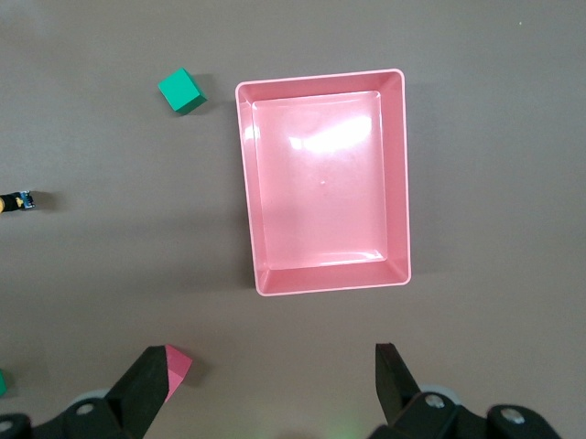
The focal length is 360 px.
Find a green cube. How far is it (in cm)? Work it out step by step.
Pixel: (179, 89)
Edge pixels: (168, 101), (195, 83)
Apparent size = √((195 − 168)² + (101 − 83)²) = 32 px
Physical size ≈ 5.1 cm
Distance from the camera = focal length × physical size / apparent size = 360 × 5.1 / 32 = 57.4 cm
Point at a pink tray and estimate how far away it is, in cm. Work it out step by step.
Pixel: (324, 137)
Edge pixels: (319, 76), (336, 289)
Apparent size = √((336 − 319)² + (289 − 76)²) = 214 px
Physical size ≈ 32.5 cm
Distance from the camera = focal length × physical size / apparent size = 360 × 32.5 / 214 = 54.7 cm
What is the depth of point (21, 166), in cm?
61.5
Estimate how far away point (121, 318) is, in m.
0.666
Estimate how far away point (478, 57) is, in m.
0.578
